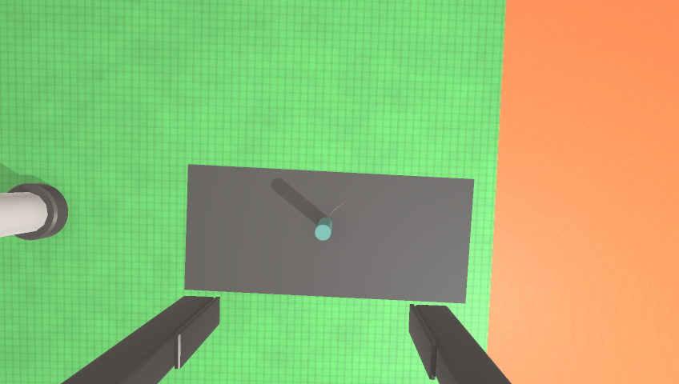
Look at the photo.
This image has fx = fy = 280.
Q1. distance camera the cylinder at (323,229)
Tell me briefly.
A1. Measured from the camera, the cylinder at (323,229) is 38.5 cm away.

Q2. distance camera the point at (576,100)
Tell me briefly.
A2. Measured from the camera, the point at (576,100) is 117.7 cm away.

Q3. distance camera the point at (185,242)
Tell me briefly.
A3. Measured from the camera, the point at (185,242) is 46.4 cm away.

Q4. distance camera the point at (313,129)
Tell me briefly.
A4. Measured from the camera, the point at (313,129) is 45.8 cm away.

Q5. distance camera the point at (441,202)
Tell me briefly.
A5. Measured from the camera, the point at (441,202) is 46.3 cm away.

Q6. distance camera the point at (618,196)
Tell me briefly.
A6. Measured from the camera, the point at (618,196) is 119.5 cm away.

